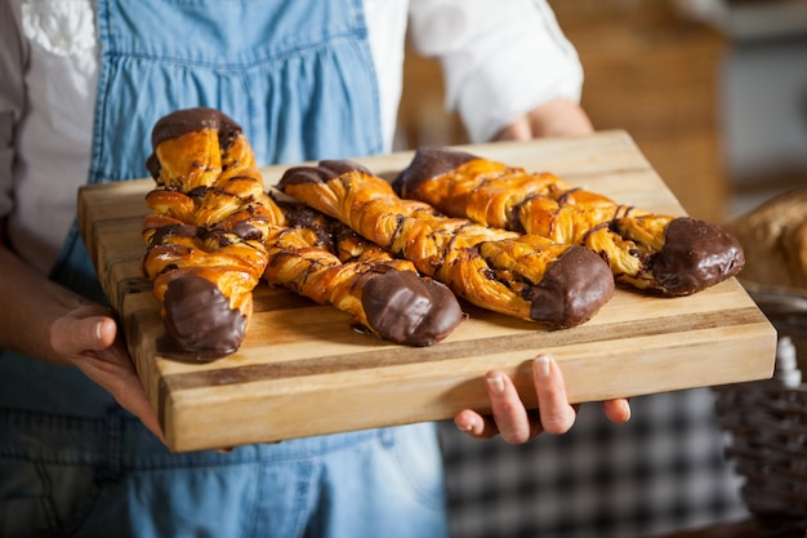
The wooden serving board, length end to end?
Answer: I'd guess 31.3 centimeters.
The braided pastry located at (575, 221) — depth?
Answer: Depth: 94.4 centimeters.
distance camera the wooden serving board
Answer: Roughly 85.7 centimeters from the viewpoint.
